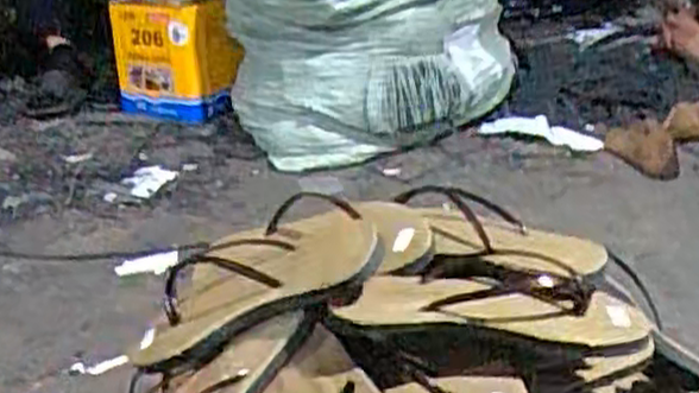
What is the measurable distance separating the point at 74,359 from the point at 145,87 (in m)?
0.863

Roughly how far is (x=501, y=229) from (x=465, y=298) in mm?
113

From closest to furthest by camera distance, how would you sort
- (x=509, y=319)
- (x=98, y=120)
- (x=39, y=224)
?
(x=509, y=319)
(x=39, y=224)
(x=98, y=120)

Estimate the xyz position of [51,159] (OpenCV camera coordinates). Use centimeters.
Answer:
(-57.6, -7.2, 173.0)

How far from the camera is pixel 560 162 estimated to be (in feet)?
5.117

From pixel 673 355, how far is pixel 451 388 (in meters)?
0.287

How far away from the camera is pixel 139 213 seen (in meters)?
1.535

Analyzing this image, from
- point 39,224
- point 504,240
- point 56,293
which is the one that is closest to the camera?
point 504,240

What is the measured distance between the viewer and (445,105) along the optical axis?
167.0 cm

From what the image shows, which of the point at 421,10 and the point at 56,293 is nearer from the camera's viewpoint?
the point at 56,293

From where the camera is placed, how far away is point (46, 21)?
2.056m

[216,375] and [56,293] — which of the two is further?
[56,293]

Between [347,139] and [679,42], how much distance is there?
0.970 metres

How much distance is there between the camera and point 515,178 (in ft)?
5.198

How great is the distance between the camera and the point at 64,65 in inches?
80.74

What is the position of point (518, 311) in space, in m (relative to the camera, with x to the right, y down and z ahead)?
(0.124, 0.084, 0.658)

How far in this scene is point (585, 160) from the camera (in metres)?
1.596

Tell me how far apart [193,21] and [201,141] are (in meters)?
0.255

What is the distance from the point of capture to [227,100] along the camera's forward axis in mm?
1724

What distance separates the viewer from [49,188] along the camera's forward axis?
1.602 m

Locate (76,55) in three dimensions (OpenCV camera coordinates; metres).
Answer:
(-0.621, -0.323, 2.020)

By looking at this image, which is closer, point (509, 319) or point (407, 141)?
point (509, 319)

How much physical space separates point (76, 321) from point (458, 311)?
2.363 feet
